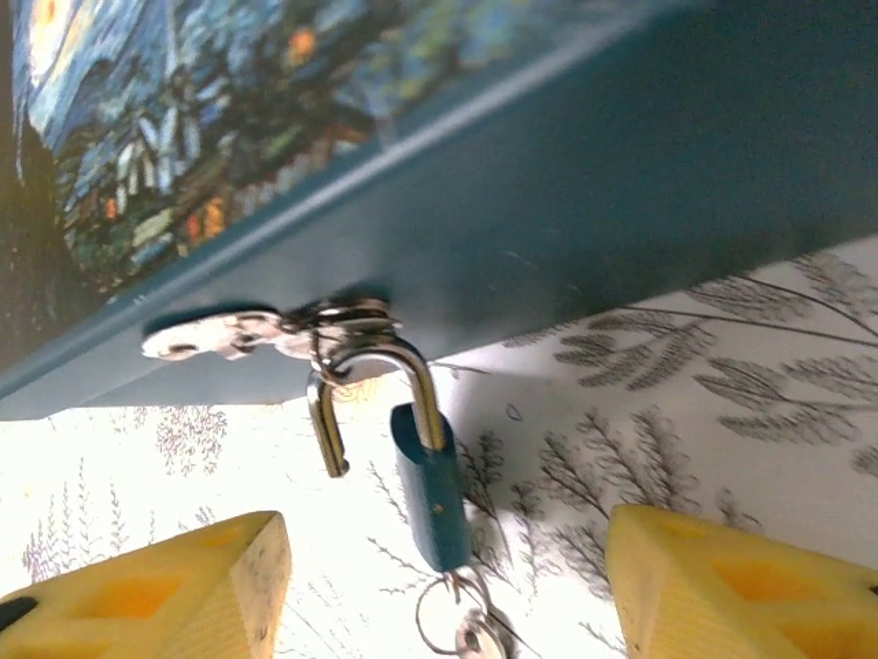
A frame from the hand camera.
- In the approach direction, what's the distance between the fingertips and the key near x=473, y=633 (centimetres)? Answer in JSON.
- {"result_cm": 0.6}
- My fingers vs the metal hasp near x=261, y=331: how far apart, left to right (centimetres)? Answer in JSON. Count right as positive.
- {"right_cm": -2.4}
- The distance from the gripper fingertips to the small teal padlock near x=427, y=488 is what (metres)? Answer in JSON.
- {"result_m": 0.009}
